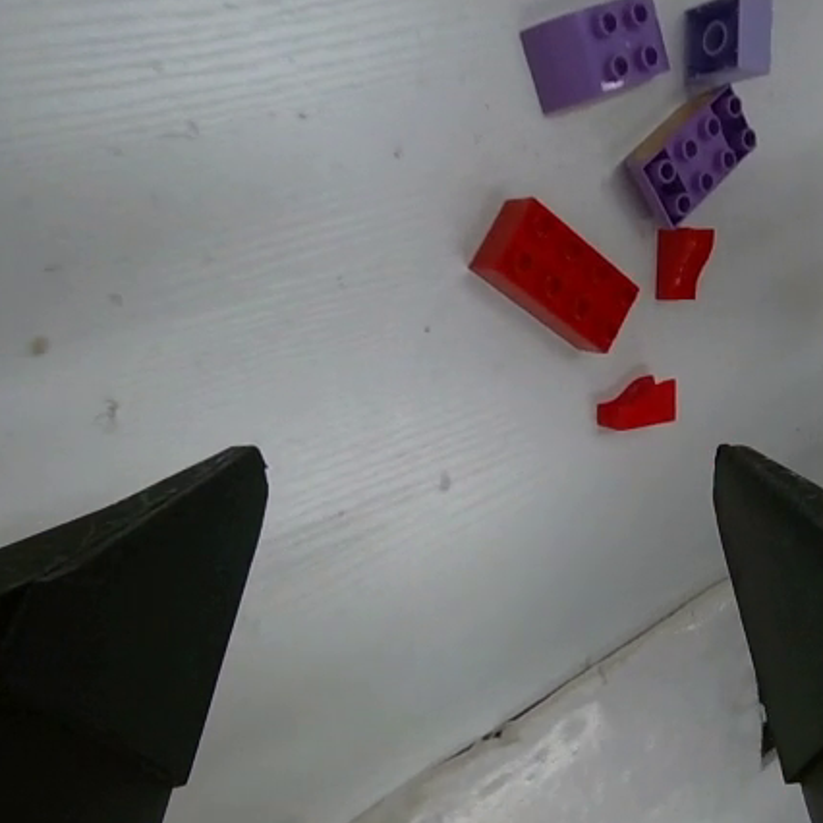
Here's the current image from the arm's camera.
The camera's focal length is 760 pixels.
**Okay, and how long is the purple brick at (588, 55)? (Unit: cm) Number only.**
5.4

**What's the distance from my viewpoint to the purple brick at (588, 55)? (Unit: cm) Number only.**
28.1

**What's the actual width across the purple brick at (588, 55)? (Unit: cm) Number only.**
3.1

